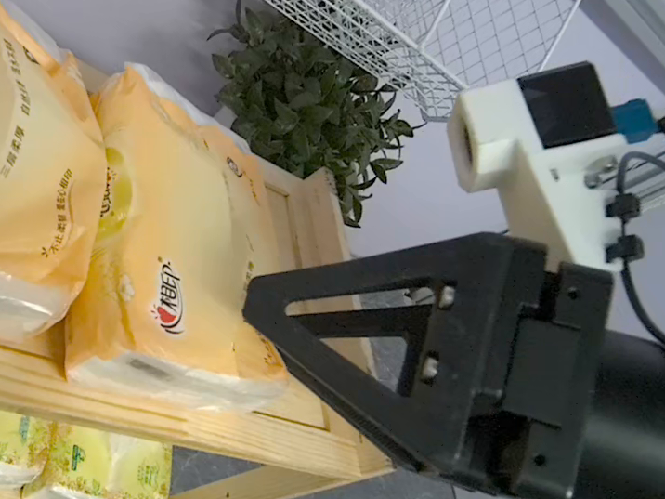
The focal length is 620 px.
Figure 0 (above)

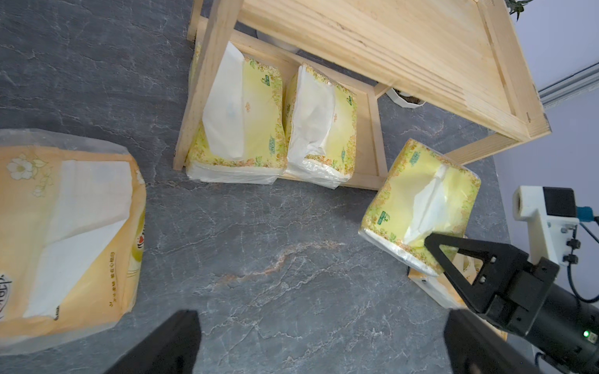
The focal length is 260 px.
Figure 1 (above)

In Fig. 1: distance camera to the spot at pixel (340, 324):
13.2 inches
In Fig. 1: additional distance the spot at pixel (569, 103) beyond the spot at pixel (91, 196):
16.0 inches
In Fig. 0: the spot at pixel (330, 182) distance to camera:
16.7 inches
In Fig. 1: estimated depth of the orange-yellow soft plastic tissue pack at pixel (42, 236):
8.1 inches
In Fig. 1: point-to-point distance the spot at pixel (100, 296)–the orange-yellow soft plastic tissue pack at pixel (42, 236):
2.3 inches
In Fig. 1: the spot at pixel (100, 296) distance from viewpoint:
8.3 inches
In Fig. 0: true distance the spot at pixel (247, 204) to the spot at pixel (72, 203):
3.9 inches
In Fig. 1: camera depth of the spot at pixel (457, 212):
10.9 inches
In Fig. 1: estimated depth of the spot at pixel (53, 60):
10.4 inches
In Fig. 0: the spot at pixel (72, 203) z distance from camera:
8.1 inches
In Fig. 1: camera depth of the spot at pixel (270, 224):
12.8 inches
